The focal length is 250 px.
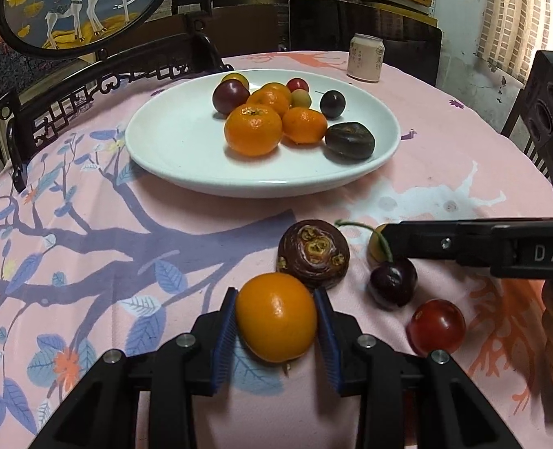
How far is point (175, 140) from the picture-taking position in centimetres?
21.5

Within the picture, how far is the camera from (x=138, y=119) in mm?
199

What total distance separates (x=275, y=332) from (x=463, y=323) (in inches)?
3.86

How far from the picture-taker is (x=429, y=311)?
99 millimetres

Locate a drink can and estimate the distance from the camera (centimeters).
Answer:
(365, 58), 35.4 centimeters

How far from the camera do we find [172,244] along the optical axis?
0.148 m

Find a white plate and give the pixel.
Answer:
(178,167)

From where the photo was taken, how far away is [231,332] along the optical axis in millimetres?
96

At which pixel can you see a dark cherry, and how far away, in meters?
[392,283], 0.113 meters

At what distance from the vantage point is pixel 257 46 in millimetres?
918

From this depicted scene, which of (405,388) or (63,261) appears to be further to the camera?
(63,261)

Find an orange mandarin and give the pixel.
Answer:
(275, 322)

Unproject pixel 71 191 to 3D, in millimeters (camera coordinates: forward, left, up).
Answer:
(186, 202, 34)

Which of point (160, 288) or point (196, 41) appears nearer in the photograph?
point (160, 288)

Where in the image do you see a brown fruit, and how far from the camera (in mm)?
(313, 253), 126 mm

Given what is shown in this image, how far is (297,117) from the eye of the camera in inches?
7.50

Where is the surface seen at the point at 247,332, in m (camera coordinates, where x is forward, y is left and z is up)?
(0.099, 0.012, -0.046)

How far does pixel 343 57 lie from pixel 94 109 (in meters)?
0.571

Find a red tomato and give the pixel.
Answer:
[436,327]

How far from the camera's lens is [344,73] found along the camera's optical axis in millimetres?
415

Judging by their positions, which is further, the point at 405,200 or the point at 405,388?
the point at 405,200

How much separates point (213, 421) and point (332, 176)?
14.1 centimetres

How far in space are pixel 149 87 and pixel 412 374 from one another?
1.655ft
